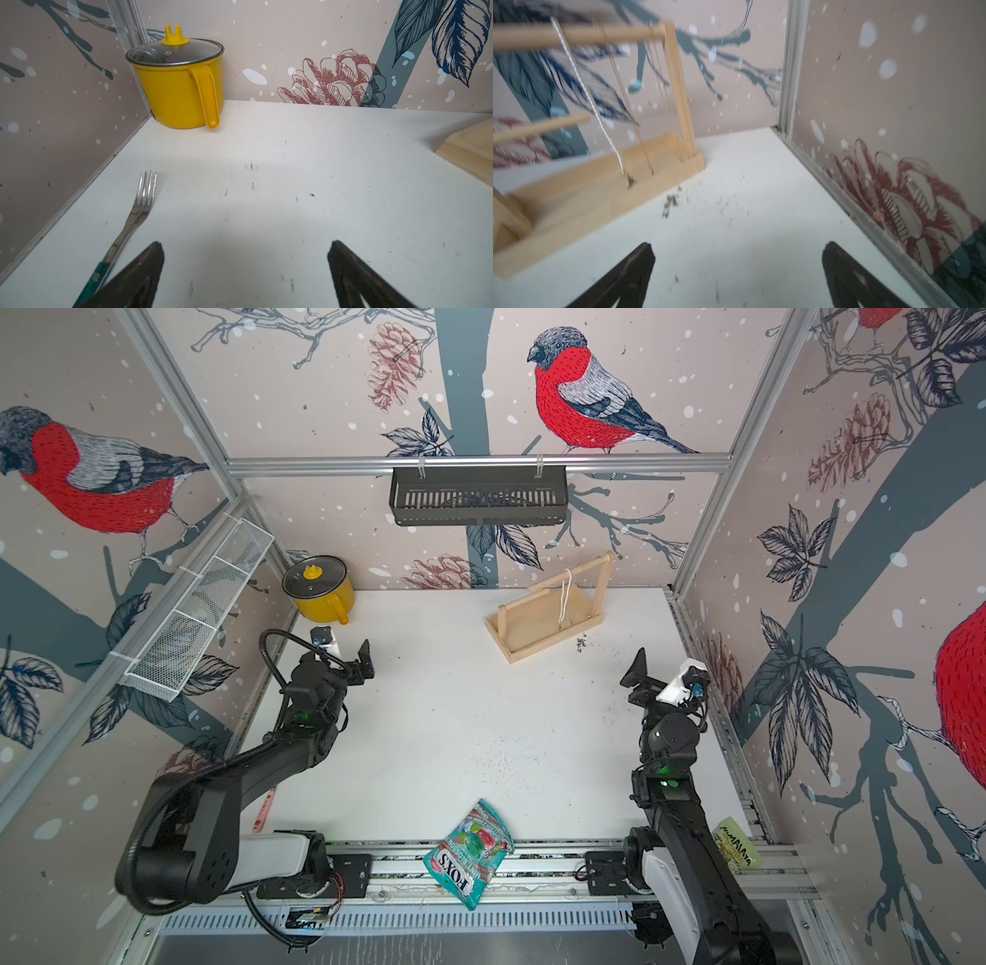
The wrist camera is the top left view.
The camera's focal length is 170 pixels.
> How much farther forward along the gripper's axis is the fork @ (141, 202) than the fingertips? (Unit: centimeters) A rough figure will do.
11 centimeters
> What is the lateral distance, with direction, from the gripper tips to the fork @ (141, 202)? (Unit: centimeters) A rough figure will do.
left by 14 centimeters
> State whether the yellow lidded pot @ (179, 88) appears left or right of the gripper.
left
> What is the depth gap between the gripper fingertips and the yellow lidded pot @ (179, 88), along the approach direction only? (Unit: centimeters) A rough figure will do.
23 centimeters
